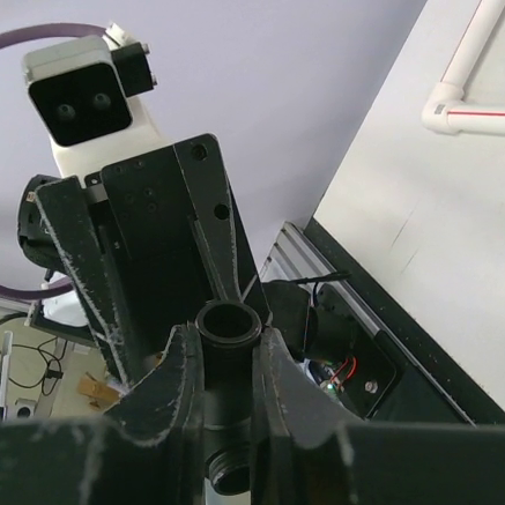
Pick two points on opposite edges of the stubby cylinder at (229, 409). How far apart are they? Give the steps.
Physical size ≈ 6.4 cm
Edge pixels: (229, 301), (229, 494)
Apparent size = 494 − 301 = 193 px
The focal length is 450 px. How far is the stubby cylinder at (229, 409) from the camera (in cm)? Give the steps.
Depth = focal length × physical size / apparent size = 450 × 6.4 / 193 = 14.9 cm
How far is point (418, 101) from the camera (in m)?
0.561
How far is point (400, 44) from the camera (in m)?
0.676
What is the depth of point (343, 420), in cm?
7.4
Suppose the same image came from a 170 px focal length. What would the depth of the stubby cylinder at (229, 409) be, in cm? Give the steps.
Depth = focal length × physical size / apparent size = 170 × 6.4 / 193 = 5.6 cm
